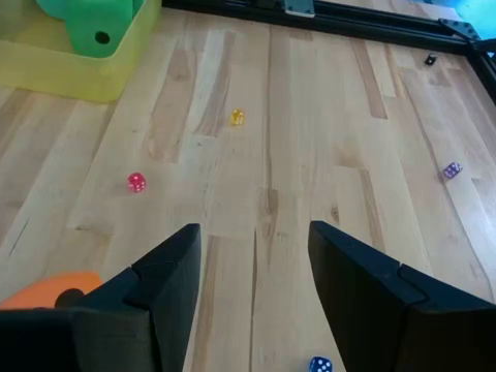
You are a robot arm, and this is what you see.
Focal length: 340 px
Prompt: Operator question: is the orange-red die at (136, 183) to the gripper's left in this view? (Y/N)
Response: Y

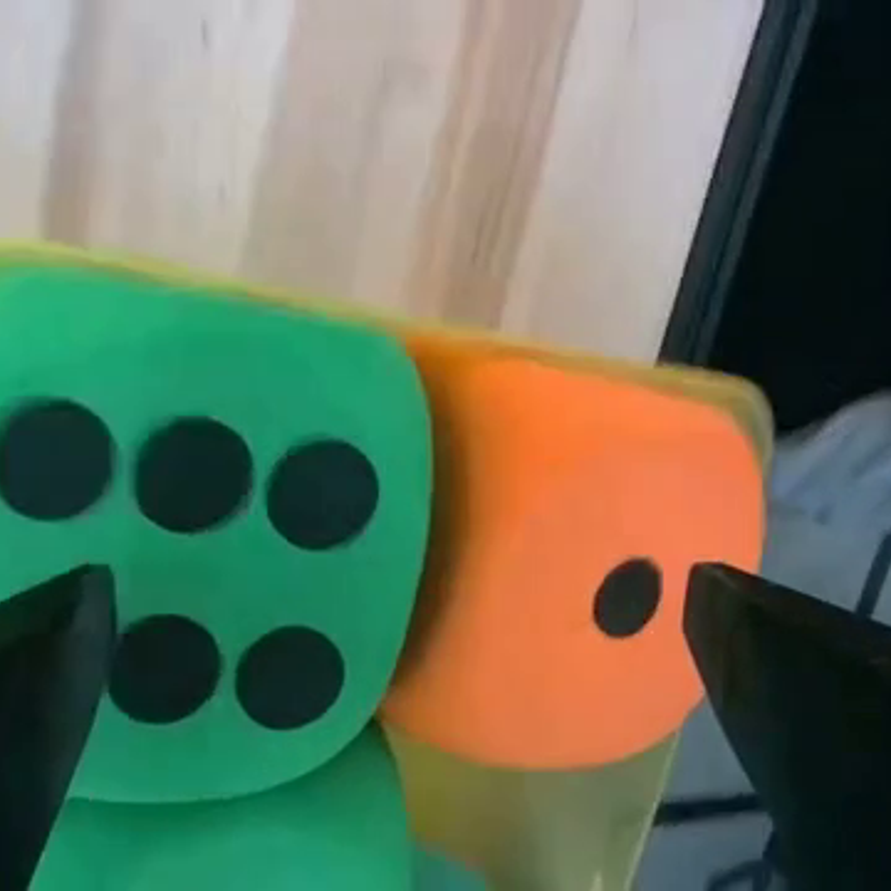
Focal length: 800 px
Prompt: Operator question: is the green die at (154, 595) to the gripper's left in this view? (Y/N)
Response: Y

